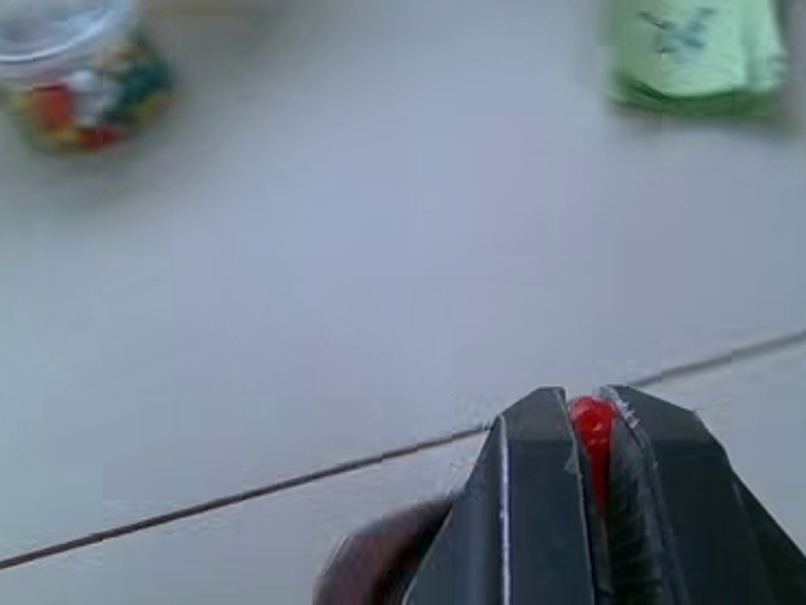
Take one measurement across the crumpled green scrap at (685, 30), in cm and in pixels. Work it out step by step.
True span ≈ 6.0 cm
Endpoints: (601, 30), (785, 30)
Span in the image = 785 - 601 = 184 px
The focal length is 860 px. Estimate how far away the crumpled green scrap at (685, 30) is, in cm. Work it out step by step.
Distance from the camera = focal length · true span / span in the image = 860 · 6.0 / 184 = 28.0 cm
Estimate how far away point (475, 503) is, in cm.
7.3
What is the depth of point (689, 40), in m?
0.29
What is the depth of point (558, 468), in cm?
7.4
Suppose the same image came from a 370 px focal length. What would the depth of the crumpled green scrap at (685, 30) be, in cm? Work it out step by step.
Distance from the camera = focal length · true span / span in the image = 370 · 6.0 / 184 = 12.1 cm
